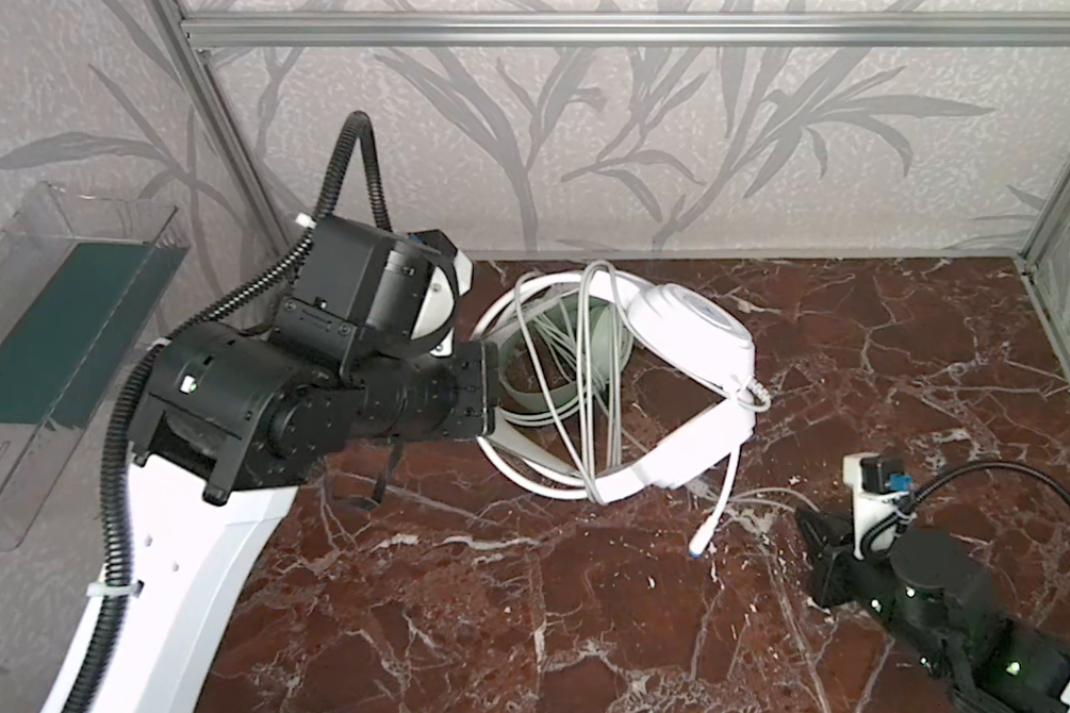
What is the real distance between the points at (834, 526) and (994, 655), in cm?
17.1
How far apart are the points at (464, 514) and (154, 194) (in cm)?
53.9
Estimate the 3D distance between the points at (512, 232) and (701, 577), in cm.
61.4
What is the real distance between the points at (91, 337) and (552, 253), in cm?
70.7
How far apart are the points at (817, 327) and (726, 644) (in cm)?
48.5
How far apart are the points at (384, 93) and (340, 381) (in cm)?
74.3
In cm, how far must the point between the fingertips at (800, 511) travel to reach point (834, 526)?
7.4
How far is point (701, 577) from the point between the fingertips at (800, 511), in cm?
16.8
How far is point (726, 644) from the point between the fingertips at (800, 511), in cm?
17.8
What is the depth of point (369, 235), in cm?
42.2
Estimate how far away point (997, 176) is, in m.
1.176
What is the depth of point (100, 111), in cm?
84.8
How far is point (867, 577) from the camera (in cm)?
69.9
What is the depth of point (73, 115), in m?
0.807
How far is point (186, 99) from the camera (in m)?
1.007
